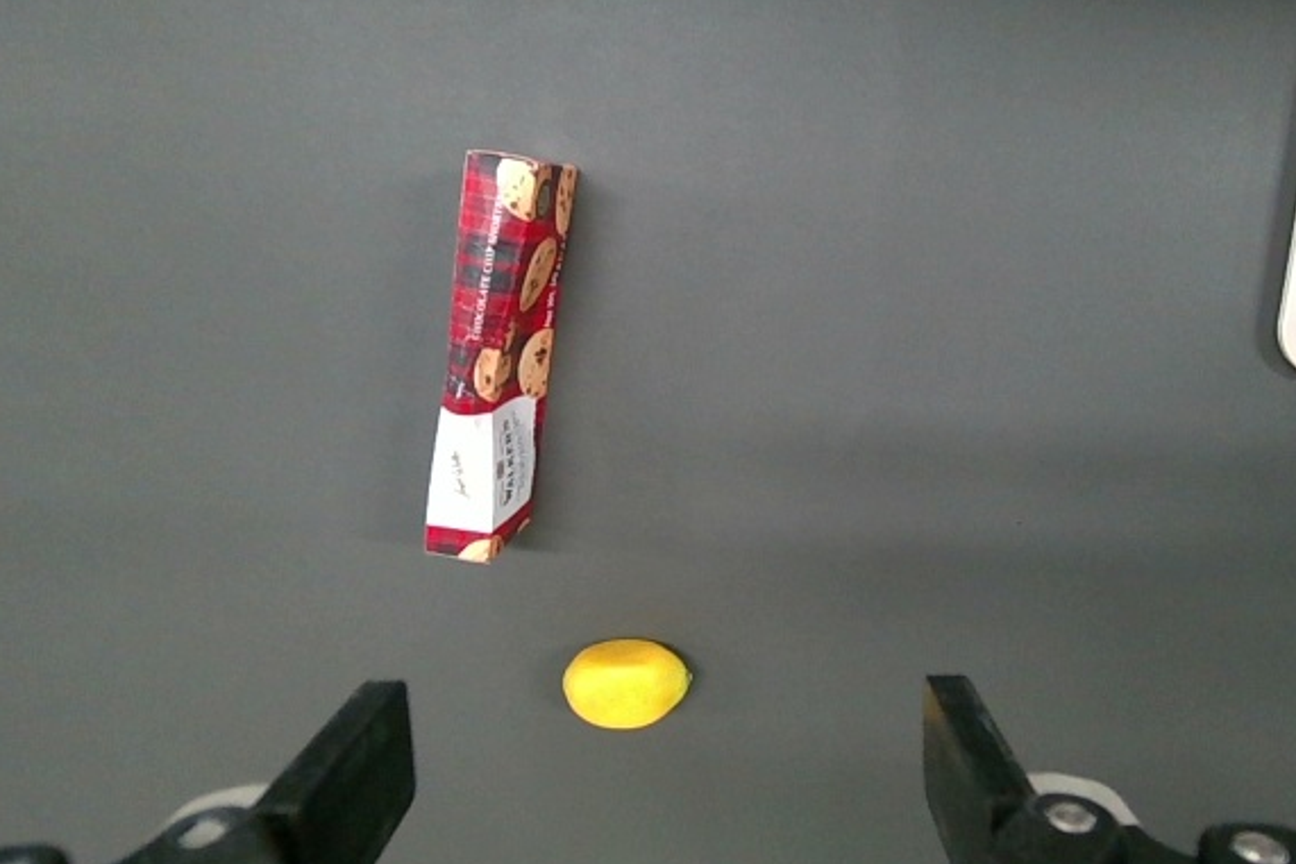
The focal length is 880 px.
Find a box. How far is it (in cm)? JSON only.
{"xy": [516, 216], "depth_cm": 47.0}
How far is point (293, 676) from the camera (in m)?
0.601
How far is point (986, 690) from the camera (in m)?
0.629
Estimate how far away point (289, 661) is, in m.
0.599
